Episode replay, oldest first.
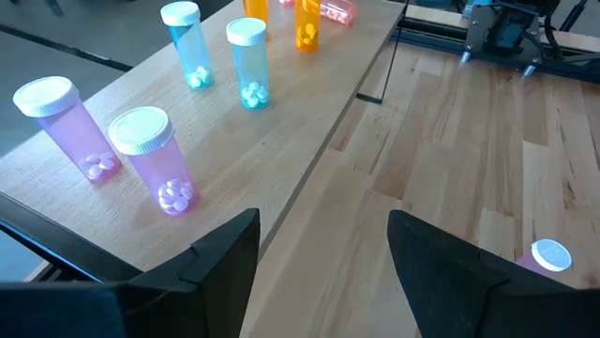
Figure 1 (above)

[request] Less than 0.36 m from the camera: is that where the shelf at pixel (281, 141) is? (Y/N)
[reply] Y
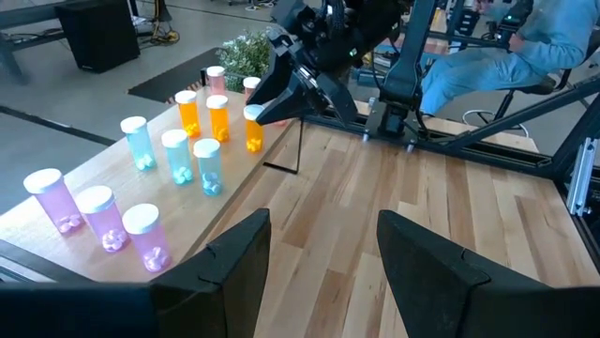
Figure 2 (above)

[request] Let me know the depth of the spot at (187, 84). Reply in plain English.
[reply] 2.877 m or so.
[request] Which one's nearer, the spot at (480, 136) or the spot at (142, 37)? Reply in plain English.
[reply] The spot at (480, 136), it seems.
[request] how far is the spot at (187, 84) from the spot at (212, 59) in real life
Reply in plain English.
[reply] About 0.667 m, straight-line.
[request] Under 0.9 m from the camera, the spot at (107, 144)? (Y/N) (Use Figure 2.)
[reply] N
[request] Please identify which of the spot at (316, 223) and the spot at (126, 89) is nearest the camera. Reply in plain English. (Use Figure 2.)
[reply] That's the spot at (316, 223).
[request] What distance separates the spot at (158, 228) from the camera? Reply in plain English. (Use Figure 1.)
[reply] I'd estimate 0.173 m.
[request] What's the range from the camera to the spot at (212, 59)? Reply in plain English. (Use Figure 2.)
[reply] Roughly 3.387 m from the viewpoint.
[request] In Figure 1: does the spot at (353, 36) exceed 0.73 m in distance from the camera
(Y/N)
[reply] N
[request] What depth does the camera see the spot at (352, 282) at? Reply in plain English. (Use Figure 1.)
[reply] 0.303 m.
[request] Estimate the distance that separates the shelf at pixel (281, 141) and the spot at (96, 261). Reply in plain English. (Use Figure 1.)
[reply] I get 0.131 m.
